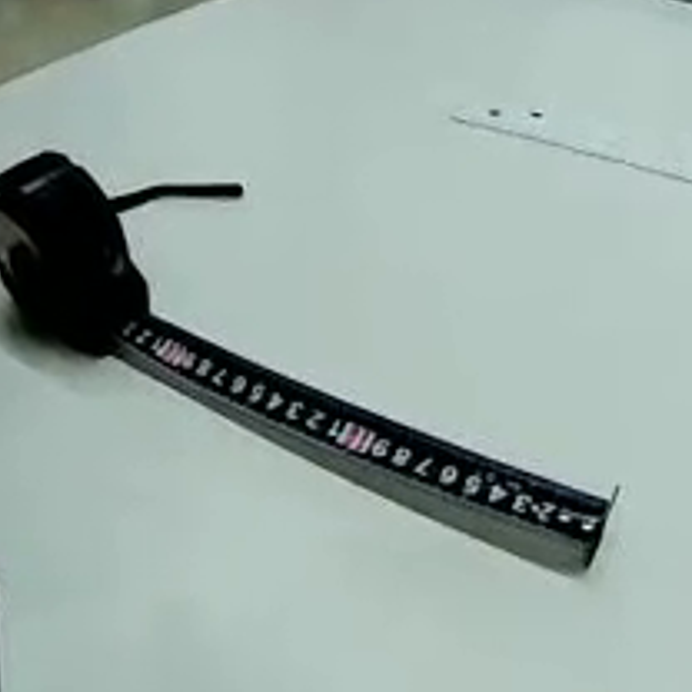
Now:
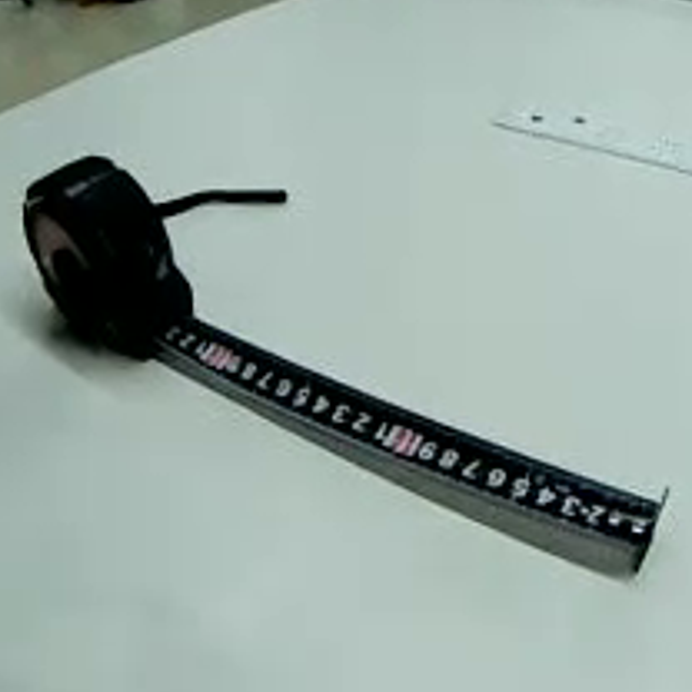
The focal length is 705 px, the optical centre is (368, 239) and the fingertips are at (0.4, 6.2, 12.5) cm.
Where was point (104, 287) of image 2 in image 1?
[60, 283]
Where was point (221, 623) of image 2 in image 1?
[193, 618]
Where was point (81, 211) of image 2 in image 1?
[37, 207]
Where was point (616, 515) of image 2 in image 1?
[566, 512]
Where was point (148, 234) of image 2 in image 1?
[103, 230]
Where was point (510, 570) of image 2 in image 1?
[464, 566]
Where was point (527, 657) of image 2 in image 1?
[481, 653]
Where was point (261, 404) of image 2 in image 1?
[216, 400]
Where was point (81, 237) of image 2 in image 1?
[37, 233]
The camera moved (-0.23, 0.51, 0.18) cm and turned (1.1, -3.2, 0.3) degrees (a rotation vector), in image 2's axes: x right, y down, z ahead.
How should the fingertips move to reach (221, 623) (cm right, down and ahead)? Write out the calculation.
Match in image 1: (193, 618)
Lens distortion: too large to triangulate
Depth ≈ 21.6 cm
Right of the camera ≈ -5.1 cm
Down from the camera ≈ 13.4 cm
Offset = (right, down, depth) - fingertips = (-5.1, 13.4, 21.6) - (0.4, 6.2, 12.5) = (-5.5, 7.2, 9.1) cm
Is that point where the fingertips would close? no
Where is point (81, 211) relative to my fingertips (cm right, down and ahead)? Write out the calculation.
Match in image 1: (37, 207)
Lens distortion: too large to triangulate
Depth ≈ 30.8 cm
Right of the camera ≈ -13.3 cm
Down from the camera ≈ -1.3 cm
Offset = (right, down, depth) - fingertips = (-13.3, -1.3, 30.8) - (0.4, 6.2, 12.5) = (-13.7, -7.5, 18.3) cm
Is that point where the fingertips would close? no
